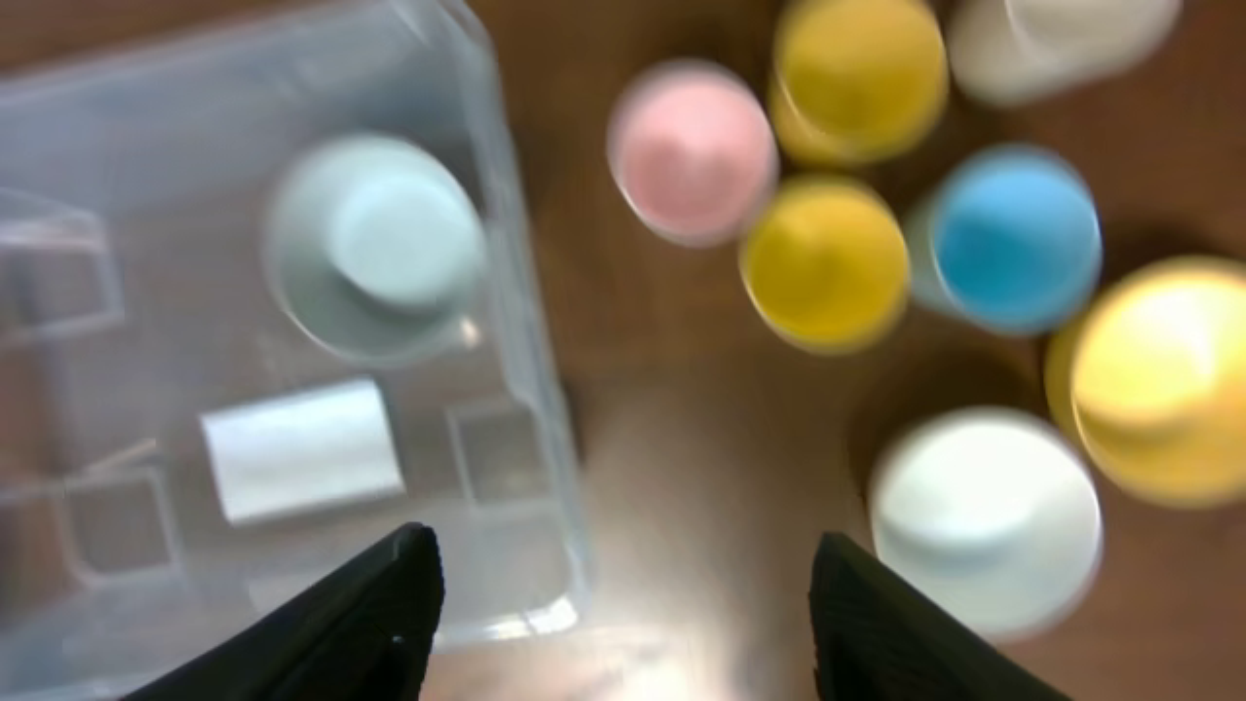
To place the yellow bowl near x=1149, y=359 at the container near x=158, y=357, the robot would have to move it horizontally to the left in the image.
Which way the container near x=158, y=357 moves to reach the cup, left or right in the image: right.
